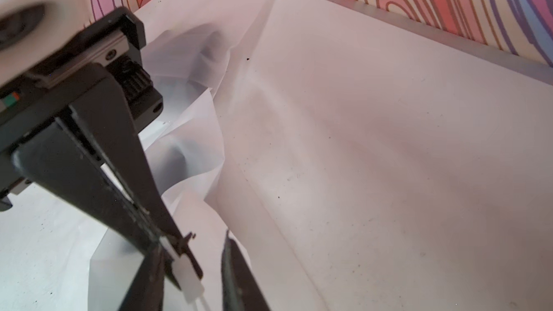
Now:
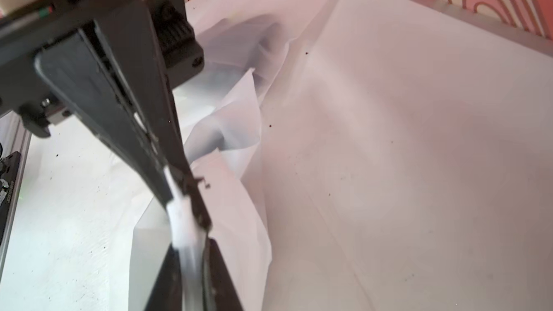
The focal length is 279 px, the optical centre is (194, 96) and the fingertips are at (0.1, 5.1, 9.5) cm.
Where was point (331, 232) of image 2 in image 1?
[283, 235]
